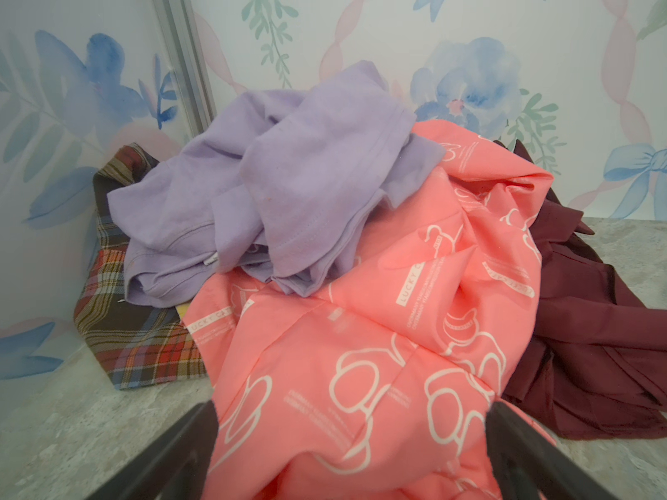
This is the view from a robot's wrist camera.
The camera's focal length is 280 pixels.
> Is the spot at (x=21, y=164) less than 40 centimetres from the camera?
Yes.
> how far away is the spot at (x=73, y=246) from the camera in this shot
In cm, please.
31.0 centimetres.
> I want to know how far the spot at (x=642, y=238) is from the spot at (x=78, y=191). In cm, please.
68.7 centimetres.
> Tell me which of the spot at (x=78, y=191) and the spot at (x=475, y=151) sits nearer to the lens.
The spot at (x=475, y=151).
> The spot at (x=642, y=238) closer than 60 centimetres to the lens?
Yes.
